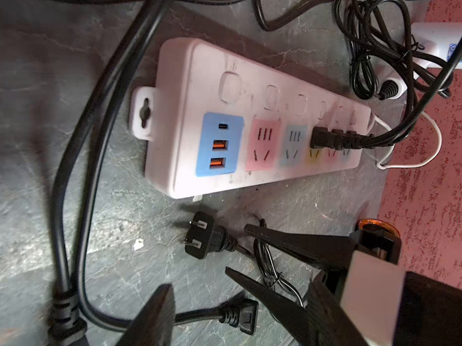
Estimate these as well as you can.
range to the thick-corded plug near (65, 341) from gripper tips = 9.5 centimeters
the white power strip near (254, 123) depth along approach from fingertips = 10.1 centimeters
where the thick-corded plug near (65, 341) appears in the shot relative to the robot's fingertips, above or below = below
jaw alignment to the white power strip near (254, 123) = right by 0.9 centimeters, up by 2.0 centimeters
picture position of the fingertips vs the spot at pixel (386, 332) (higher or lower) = higher
